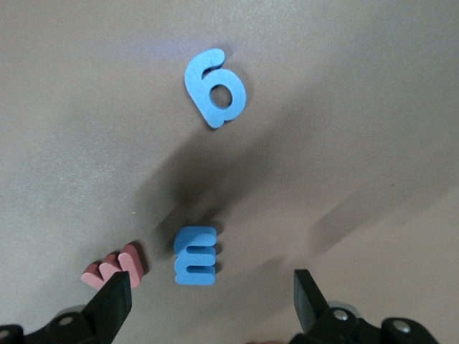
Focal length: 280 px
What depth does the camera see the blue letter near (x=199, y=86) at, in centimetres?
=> Its depth is about 12.7 centimetres.
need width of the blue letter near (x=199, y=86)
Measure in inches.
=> Maybe 0.9 inches.
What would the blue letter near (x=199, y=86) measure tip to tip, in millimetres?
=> It's 32 millimetres long.
